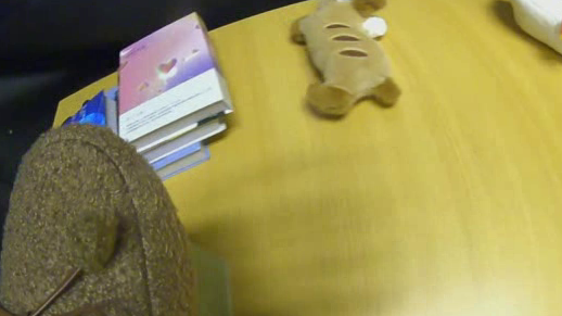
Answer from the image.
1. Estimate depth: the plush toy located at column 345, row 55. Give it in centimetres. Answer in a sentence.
The camera sees the plush toy located at column 345, row 55 at a depth of 44.4 centimetres.
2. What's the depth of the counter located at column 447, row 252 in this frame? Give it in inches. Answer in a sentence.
The counter located at column 447, row 252 lies at roughly 13.7 inches from the camera.
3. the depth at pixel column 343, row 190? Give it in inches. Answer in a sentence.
The range from the camera to pixel column 343, row 190 is 16.8 inches.
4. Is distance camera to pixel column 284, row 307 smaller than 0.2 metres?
No
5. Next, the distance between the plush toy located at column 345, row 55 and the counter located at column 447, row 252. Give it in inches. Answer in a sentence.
The 3D distance between the plush toy located at column 345, row 55 and the counter located at column 447, row 252 comes to 11.4 inches.
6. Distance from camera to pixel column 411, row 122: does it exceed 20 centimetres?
Yes
